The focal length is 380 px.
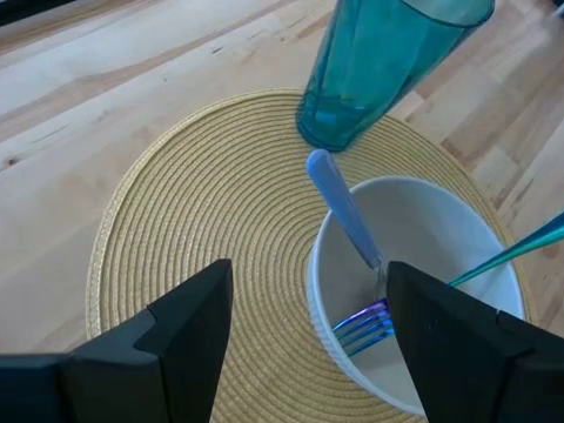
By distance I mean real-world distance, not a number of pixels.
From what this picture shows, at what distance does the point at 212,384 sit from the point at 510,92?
1.943 ft

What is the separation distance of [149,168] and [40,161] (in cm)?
8.4

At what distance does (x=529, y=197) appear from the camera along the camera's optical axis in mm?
449

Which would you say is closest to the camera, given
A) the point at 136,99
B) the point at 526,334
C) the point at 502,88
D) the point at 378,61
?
the point at 526,334

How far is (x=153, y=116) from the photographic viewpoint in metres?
0.35

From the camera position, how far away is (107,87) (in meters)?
0.35

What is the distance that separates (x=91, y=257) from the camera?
0.932 feet

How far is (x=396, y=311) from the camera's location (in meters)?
0.10

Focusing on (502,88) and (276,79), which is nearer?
(276,79)

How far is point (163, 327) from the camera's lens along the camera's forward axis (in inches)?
2.57

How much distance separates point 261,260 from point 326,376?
0.349 ft

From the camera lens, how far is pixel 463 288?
319mm

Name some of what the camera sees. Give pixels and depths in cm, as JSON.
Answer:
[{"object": "bowl", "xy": [468, 240], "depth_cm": 31.1}]

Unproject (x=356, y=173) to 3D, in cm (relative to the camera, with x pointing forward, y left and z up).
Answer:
(38.7, -7.6, 3.9)

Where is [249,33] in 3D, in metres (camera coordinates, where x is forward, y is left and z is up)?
(0.427, 0.036, 0.199)

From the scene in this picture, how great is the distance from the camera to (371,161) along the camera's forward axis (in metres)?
0.40

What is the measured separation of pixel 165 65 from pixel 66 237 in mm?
194
